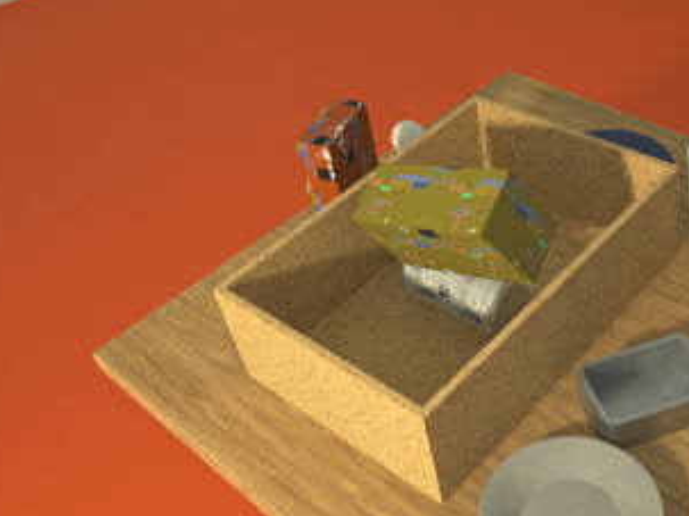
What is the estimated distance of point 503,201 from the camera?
28.95 inches

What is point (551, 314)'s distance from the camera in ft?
2.475

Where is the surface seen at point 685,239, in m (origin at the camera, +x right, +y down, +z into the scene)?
(0.372, -0.022, 0.927)

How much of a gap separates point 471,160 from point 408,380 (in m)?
0.302

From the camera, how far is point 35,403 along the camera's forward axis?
6.968 ft

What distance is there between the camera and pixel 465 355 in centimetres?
86.3

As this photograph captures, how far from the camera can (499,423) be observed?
761 mm

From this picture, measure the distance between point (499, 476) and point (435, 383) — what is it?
13.9cm

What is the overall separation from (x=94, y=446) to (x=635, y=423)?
1.510m

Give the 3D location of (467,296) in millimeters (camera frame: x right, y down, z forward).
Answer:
(119, 37, 849)

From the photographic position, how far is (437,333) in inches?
35.18

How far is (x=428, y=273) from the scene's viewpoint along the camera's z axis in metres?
0.882

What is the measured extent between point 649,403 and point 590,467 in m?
0.094

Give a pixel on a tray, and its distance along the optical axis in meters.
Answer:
(646, 387), 0.785 meters

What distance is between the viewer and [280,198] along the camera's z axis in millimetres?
2545
